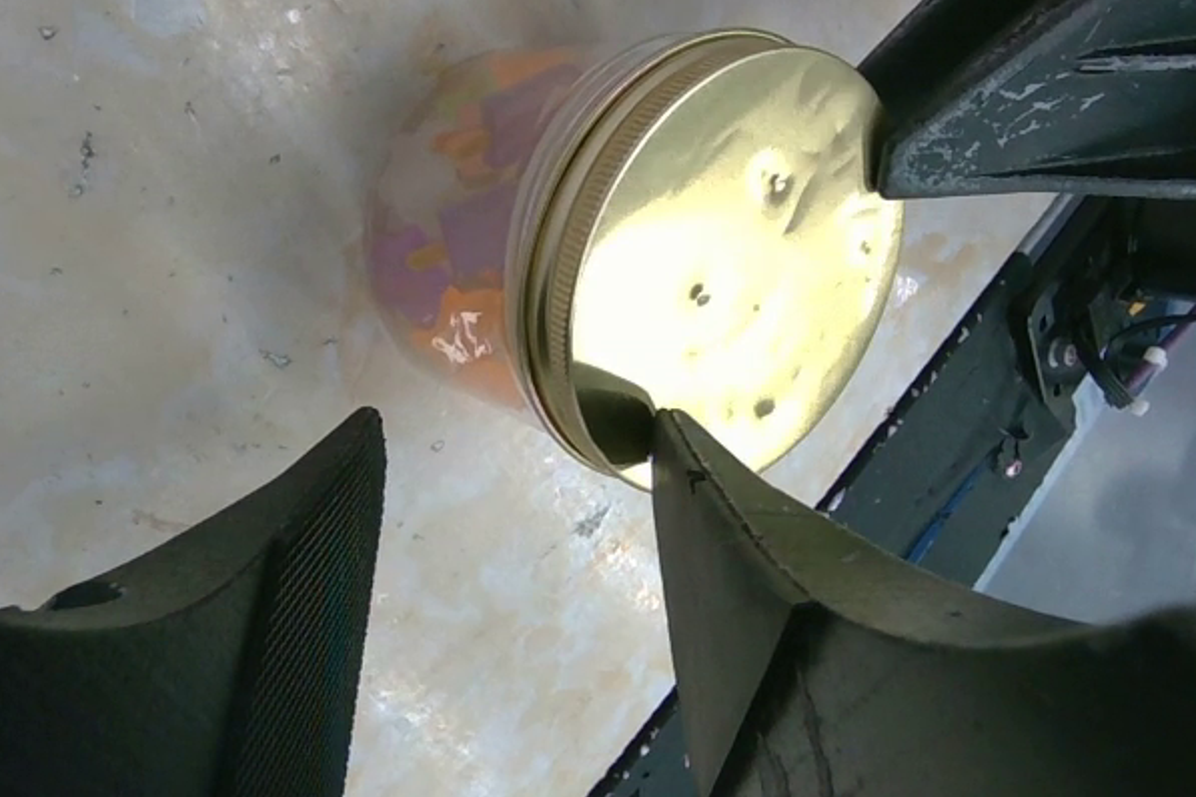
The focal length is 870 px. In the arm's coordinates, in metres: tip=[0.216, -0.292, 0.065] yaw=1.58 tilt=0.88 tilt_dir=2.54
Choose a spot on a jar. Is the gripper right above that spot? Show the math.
Jar: at (632, 241)
Spot straight below the gripper: (518, 433)
Offset right in the image ≈ 0.009 m
Offset up in the image ≈ 0.034 m
Image right, in the arm's axes = (cos(yaw), sin(yaw)) = (cos(1.58), sin(1.58)) = (-0.009, 1.000)
Image up, in the arm's axes = (-sin(yaw), cos(yaw)) = (-1.000, -0.009)
Move = offset right × image right + offset up × image up = 0.009 × (-0.009, 1.000) + 0.034 × (-1.000, -0.009) = (-0.034, 0.009) m
Goal = tip + move = (0.216, -0.292) + (-0.034, 0.009) = (0.182, -0.283) m
Distance to move = √((-0.034)² + 0.009²) = 0.035 m
Lined up (within 0.02 m)? 0.035 ≥ 0.02, so no
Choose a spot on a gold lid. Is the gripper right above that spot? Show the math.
Gold lid: at (720, 231)
Spot straight below the gripper: (518, 433)
Offset right in the image ≈ 0.028 m
Offset up in the image ≈ 0.035 m
Image right, in the arm's axes = (cos(yaw), sin(yaw)) = (cos(1.58), sin(1.58)) = (-0.009, 1.000)
Image up, in the arm's axes = (-sin(yaw), cos(yaw)) = (-1.000, -0.009)
Move = offset right × image right + offset up × image up = 0.028 × (-0.009, 1.000) + 0.035 × (-1.000, -0.009) = (-0.035, 0.028) m
Goal = tip + move = (0.216, -0.292) + (-0.035, 0.028) = (0.181, -0.264) m
Distance to move = √((-0.035)² + 0.028²) = 0.045 m
Lined up (within 0.02 m)? 0.045 ≥ 0.02, so no
